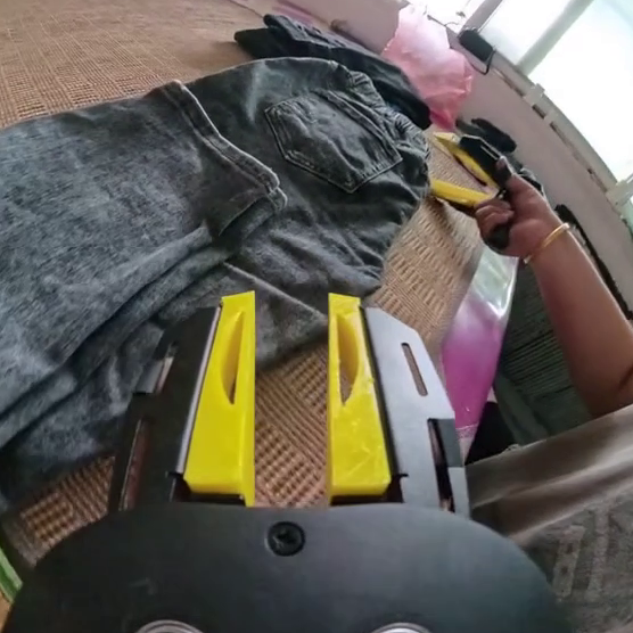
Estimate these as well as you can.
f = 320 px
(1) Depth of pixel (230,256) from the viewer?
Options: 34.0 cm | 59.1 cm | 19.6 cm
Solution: 34.0 cm
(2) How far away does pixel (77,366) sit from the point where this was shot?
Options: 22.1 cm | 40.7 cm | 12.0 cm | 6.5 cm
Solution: 22.1 cm
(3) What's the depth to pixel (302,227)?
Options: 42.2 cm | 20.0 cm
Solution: 42.2 cm
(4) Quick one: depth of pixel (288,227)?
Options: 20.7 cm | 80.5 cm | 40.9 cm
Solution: 40.9 cm
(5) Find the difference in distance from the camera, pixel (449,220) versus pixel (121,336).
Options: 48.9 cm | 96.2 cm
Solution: 48.9 cm
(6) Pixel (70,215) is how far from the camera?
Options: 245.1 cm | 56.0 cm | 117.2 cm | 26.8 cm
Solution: 26.8 cm
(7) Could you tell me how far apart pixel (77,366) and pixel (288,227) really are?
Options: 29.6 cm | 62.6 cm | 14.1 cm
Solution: 29.6 cm
